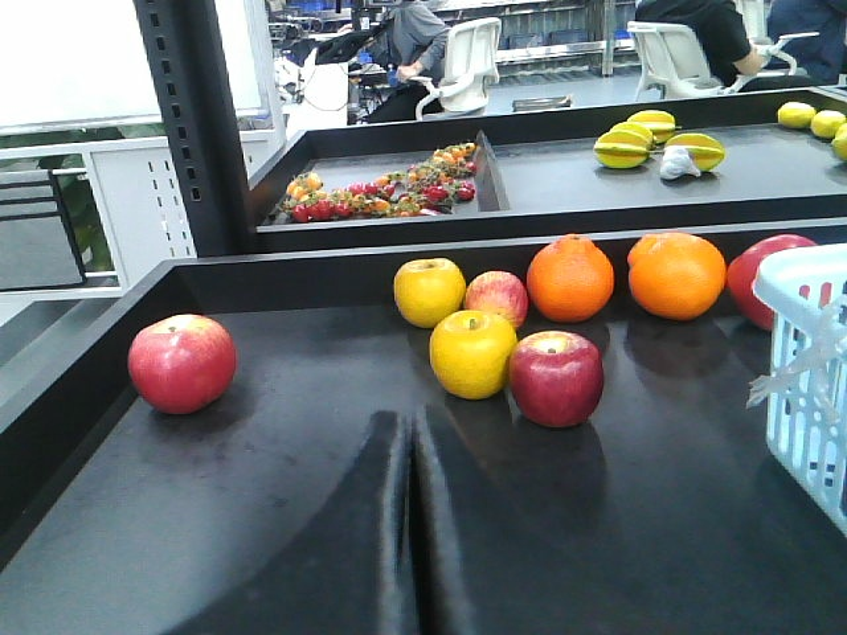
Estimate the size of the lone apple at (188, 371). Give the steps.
Physical size ~ 9.1 cm
Edges: (162, 320), (205, 405)
Size in the image = sqrt((205 - 162)**2 + (405 - 320)**2) = 95 px
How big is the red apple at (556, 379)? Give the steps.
Physical size ~ 8.3 cm
Edges: (556, 331), (556, 426)
Size in the image = 426 - 331 = 95 px
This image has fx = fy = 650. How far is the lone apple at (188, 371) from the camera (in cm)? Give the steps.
Depth = focal length * physical size / size in the image = 650 * 9.1 / 95 = 62.3 cm
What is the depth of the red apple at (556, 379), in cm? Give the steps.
Depth = focal length * physical size / size in the image = 650 * 8.3 / 95 = 56.8 cm
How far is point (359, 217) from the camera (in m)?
1.157
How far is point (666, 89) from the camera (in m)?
2.756
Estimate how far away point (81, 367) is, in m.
0.617
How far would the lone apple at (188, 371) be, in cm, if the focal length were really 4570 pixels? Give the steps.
Depth = focal length * physical size / size in the image = 4570 * 9.1 / 95 = 437.8 cm
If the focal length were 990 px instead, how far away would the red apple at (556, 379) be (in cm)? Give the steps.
Depth = focal length * physical size / size in the image = 990 * 8.3 / 95 = 86.5 cm
